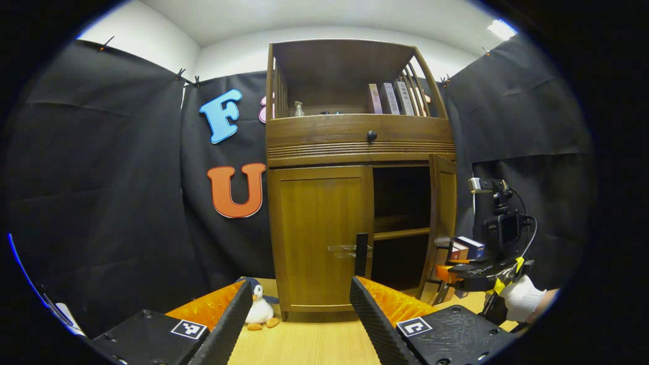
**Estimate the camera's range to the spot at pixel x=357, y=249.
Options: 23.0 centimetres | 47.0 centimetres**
47.0 centimetres

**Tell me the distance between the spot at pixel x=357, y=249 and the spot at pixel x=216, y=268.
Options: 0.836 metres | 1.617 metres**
0.836 metres

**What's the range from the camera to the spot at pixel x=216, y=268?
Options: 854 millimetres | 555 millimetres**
854 millimetres

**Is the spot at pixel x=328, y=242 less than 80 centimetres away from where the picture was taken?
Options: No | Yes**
Yes

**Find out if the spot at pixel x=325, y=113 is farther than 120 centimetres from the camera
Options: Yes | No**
No

